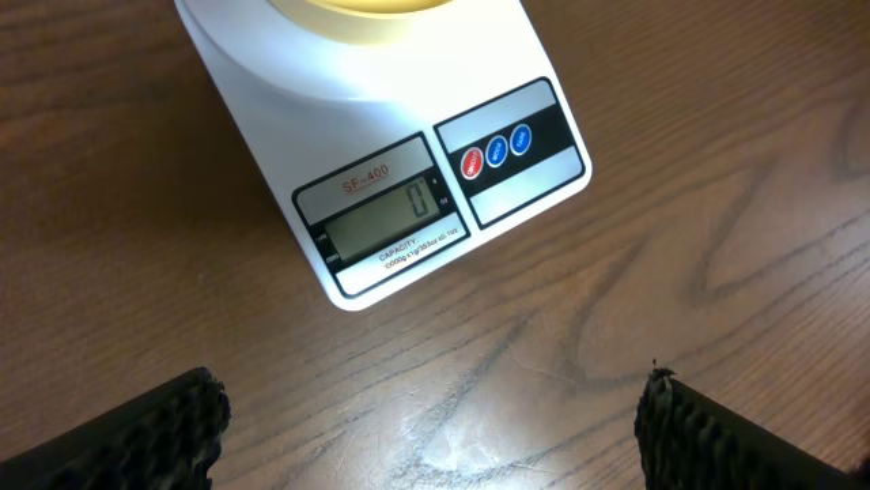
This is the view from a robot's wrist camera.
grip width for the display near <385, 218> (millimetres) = 19
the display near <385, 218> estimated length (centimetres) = 5.1
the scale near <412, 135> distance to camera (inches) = 8.2
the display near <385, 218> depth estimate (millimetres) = 206
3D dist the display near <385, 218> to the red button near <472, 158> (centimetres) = 5.2
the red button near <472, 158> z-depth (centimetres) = 21.6
